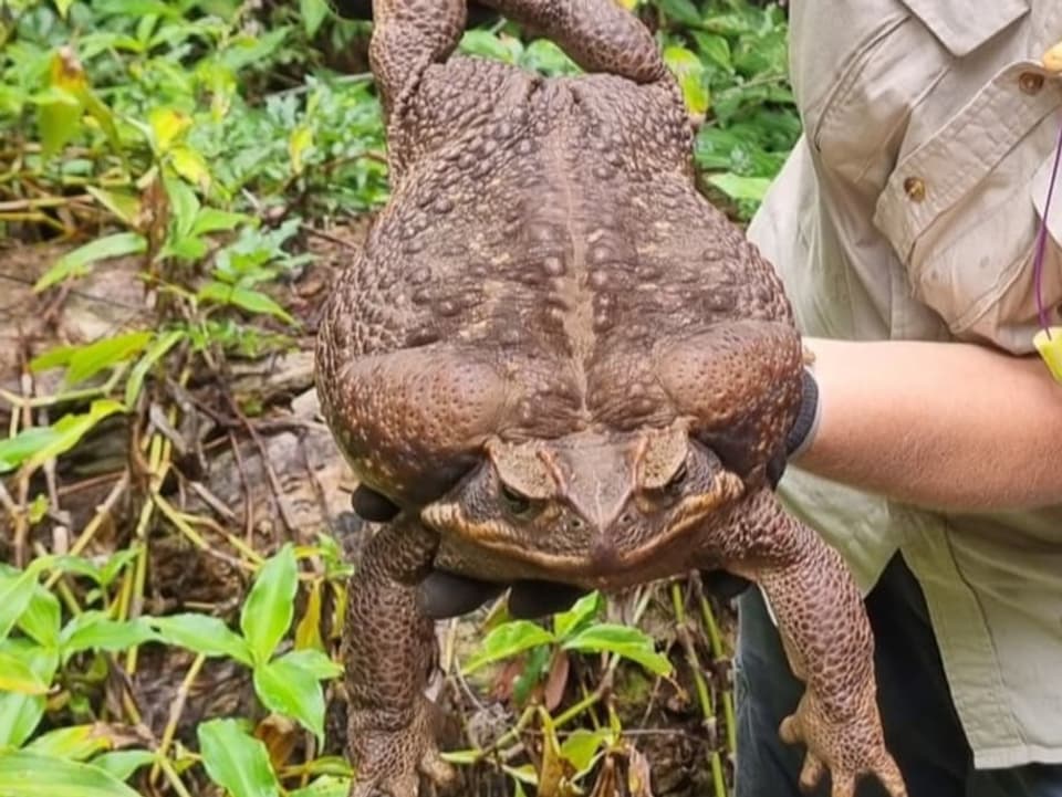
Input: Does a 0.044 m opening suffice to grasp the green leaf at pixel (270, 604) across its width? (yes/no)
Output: yes
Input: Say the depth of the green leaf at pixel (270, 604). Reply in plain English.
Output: Seen from the camera, the green leaf at pixel (270, 604) lies at a depth of 1.30 m.
